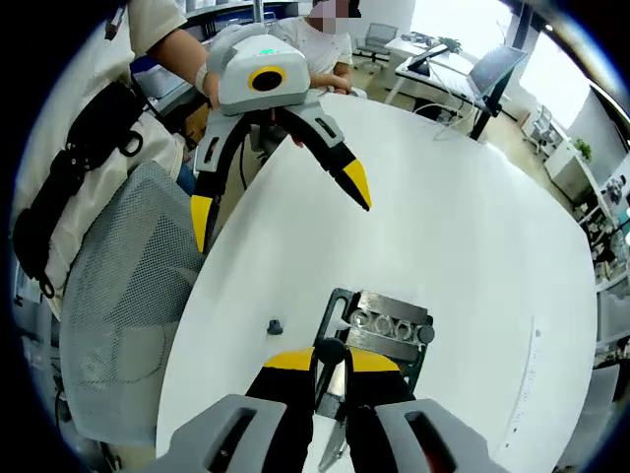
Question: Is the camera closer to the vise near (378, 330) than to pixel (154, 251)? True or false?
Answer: True.

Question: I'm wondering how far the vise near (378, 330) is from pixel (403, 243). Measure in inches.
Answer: That's roughly 5.6 inches.

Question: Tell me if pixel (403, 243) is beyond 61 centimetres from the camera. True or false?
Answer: False.

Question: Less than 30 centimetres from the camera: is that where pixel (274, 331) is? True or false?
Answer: True.

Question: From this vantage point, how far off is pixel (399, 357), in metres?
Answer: Estimated at 0.183 metres.

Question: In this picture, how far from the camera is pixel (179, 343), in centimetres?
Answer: About 21.6 centimetres.

